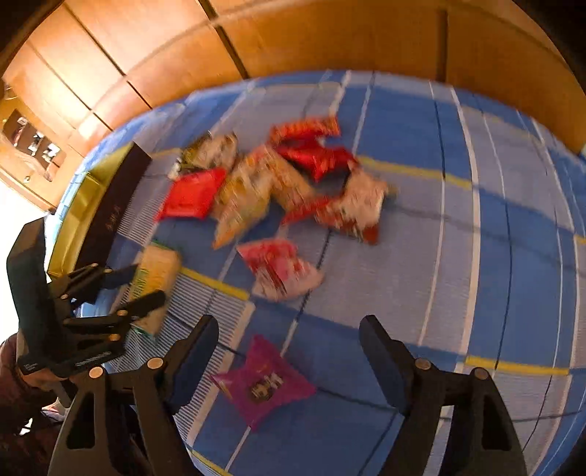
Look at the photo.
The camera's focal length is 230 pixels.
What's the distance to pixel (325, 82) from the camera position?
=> approximately 26.5 cm
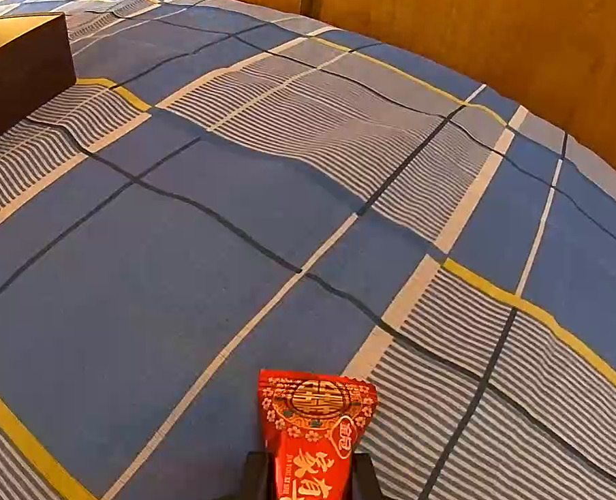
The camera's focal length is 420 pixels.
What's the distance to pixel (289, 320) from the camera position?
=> approximately 14.6 cm
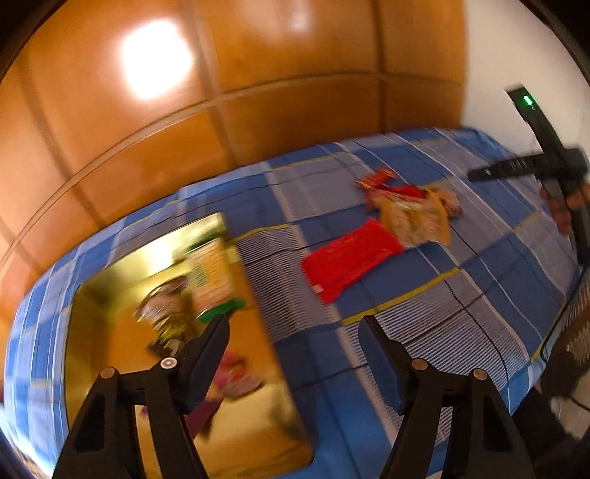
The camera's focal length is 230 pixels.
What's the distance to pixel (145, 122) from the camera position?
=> approximately 31.7 cm
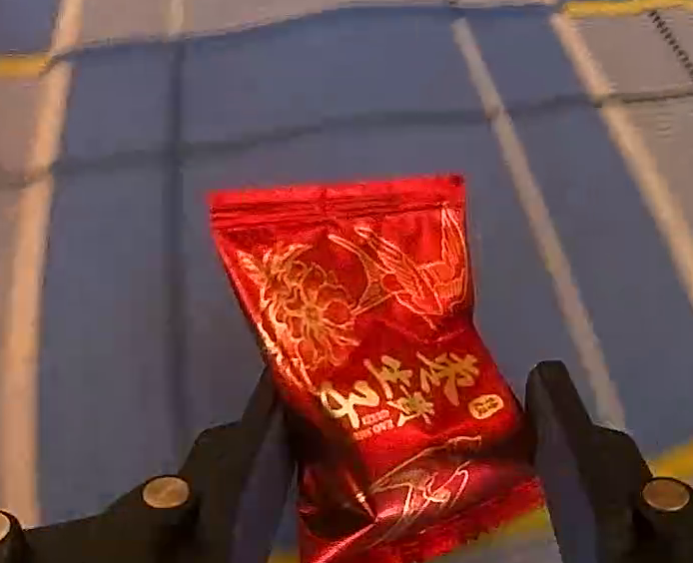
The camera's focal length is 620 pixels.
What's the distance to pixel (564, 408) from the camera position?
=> approximately 9.5 cm
